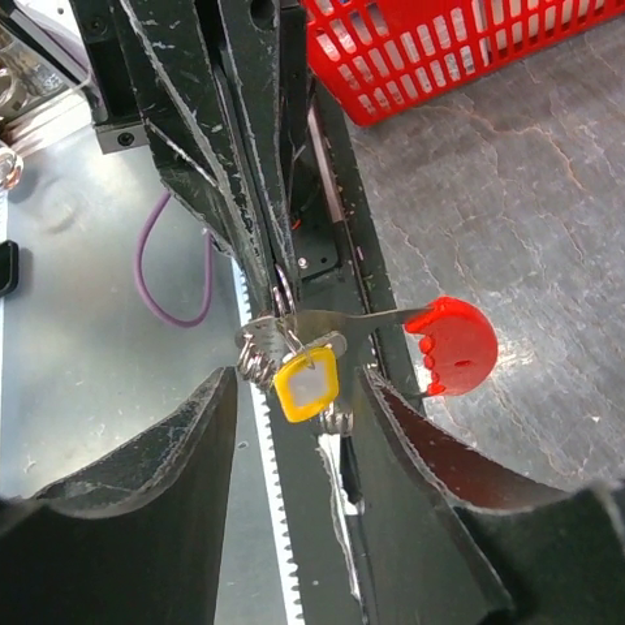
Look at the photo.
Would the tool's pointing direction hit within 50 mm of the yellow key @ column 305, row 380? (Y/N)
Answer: Y
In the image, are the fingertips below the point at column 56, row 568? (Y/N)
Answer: N
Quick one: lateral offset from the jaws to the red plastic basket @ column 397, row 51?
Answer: right by 90 mm
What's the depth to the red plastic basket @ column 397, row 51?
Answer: roughly 491 mm
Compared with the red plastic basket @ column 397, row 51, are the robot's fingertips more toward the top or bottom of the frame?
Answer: bottom
